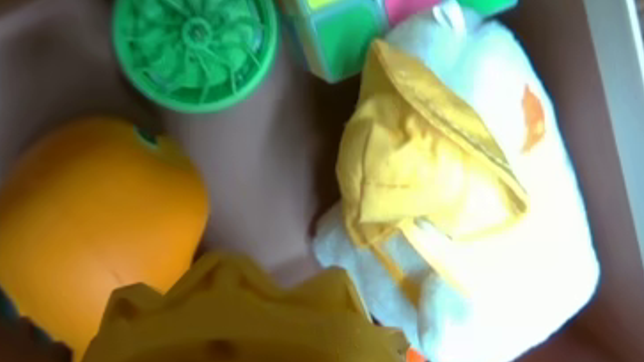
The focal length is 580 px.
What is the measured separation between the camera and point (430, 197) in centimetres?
12.8

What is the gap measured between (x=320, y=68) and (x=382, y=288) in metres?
0.074

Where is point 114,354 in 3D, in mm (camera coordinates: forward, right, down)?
(67, -25, 21)

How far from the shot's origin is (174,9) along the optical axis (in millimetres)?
167

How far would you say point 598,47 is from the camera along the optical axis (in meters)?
0.143

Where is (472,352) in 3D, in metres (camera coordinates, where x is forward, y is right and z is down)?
(0.183, 0.046, 0.053)

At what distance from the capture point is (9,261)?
0.148 meters

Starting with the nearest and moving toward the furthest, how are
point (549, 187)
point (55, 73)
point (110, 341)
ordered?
1. point (110, 341)
2. point (549, 187)
3. point (55, 73)

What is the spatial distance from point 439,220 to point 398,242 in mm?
35

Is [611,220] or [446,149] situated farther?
[611,220]

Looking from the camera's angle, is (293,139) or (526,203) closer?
(526,203)

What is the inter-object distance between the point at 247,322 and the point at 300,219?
6.24 inches

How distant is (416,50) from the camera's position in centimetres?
12.8

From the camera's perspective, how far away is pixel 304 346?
6.6 centimetres

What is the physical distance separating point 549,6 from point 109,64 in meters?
0.136

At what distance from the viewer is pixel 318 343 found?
2.64 inches

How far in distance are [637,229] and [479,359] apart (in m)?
0.059

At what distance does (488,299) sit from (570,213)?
3.3cm

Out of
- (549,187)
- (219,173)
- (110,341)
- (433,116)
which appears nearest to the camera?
(110,341)

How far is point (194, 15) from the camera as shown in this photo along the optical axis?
0.549 feet

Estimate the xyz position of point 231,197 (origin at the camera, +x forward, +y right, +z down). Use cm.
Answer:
(21.7, -3.5, 0.6)

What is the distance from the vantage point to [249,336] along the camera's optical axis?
66mm

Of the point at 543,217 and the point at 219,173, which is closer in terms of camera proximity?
the point at 543,217
